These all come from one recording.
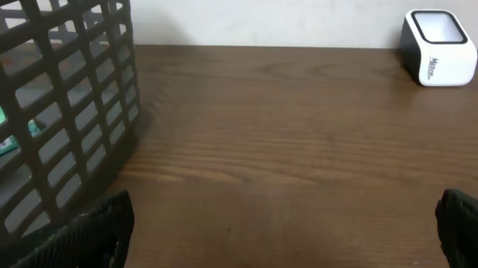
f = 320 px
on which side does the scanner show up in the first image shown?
right

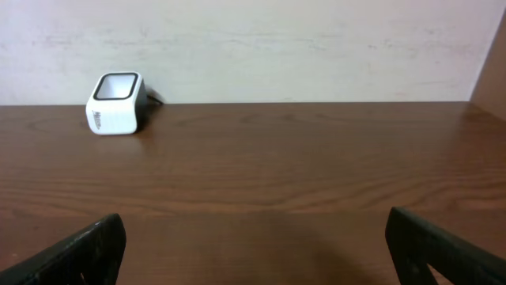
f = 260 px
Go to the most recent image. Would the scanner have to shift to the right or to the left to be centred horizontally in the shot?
right

